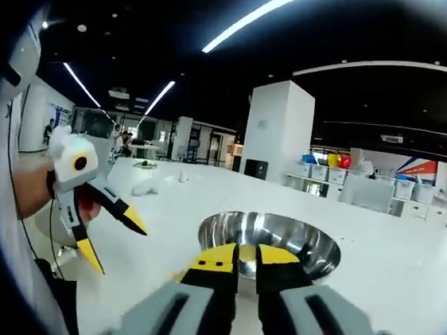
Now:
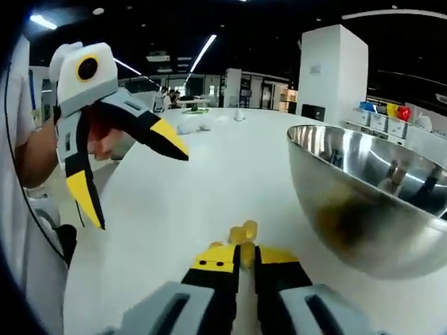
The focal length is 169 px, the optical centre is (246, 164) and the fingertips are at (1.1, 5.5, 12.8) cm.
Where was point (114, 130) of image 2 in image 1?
[96, 204]
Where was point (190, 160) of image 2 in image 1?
[148, 234]
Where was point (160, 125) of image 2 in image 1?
[129, 211]
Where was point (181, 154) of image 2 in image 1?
[143, 232]
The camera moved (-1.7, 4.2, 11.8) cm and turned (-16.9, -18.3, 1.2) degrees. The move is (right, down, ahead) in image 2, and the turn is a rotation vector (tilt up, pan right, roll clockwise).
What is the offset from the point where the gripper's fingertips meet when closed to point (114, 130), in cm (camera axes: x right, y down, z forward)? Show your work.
Same point in image 1: (96, 204)
Lens distortion: too large to triangulate
Estimated depth ~ 13.4 cm
Right of the camera ~ -13.9 cm
Down from the camera ~ -3.6 cm
Offset = (right, down, depth) - fingertips = (-13.9, -3.6, 13.4) - (1.1, 5.5, 12.8) = (-15.0, -9.1, 0.6) cm
Is that point where the fingertips would close? no
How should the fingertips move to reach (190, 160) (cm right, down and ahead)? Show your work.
Same point in image 1: (148, 234)
Lens distortion: too large to triangulate
Estimated depth ~ 28.9 cm
Right of the camera ~ -10.1 cm
Down from the camera ~ -0.7 cm
Offset = (right, down, depth) - fingertips = (-10.1, -0.7, 28.9) - (1.1, 5.5, 12.8) = (-11.2, -6.2, 16.1) cm
Is that point where the fingertips would close? no
